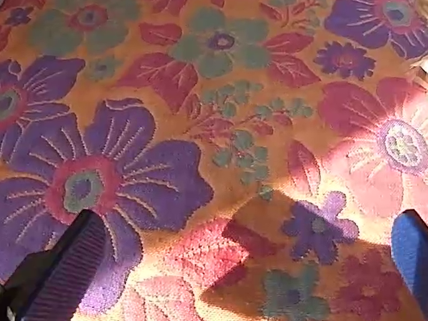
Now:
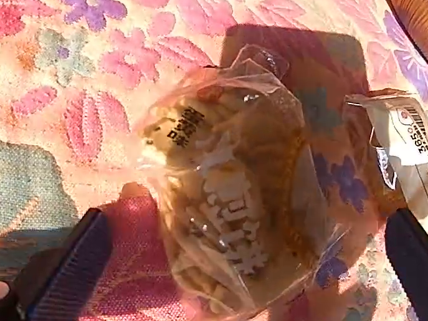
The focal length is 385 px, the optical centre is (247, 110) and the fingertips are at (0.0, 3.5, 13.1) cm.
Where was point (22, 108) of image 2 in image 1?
out of view
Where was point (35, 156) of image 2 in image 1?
out of view
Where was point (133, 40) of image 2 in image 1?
[370, 266]
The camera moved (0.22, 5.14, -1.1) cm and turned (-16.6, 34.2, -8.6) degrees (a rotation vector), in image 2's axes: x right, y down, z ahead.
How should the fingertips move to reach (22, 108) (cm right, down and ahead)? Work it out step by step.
Match in image 1: out of view, so can't triangulate
Estimated depth ≈ 12.4 cm
Right of the camera ≈ -8.3 cm
Down from the camera ≈ -0.1 cm
Offset = (right, down, depth) - fingertips = (-8.3, -0.1, 12.4) - (0.0, 3.5, 13.1) = (-8.3, -3.6, -0.7) cm
Would closing now pinch that exact spot? no
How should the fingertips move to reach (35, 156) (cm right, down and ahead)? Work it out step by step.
Match in image 1: out of view, so can't triangulate
Estimated depth ≈ 11.9 cm
Right of the camera ≈ -7.4 cm
Down from the camera ≈ 1.6 cm
Offset = (right, down, depth) - fingertips = (-7.4, 1.6, 11.9) - (0.0, 3.5, 13.1) = (-7.4, -1.9, -1.2) cm
Would closing now pinch that exact spot? no
